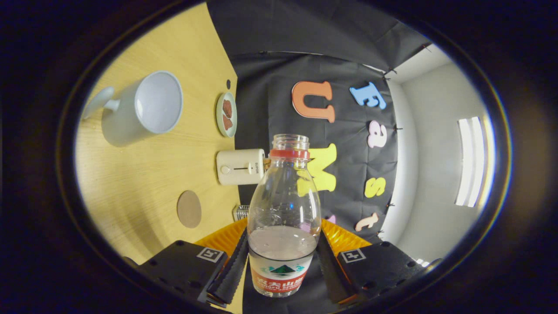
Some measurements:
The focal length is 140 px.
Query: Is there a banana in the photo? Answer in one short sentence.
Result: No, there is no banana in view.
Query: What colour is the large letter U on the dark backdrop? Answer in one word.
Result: Orange
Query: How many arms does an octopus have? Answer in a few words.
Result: Eight arms
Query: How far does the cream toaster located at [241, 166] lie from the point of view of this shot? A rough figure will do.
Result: about 42cm
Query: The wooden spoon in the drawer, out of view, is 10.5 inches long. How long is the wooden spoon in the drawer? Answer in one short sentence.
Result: The wooden spoon is 10.5 inches long.
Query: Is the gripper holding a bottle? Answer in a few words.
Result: Yes, it is.
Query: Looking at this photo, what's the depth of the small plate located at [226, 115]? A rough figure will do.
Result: about 55cm
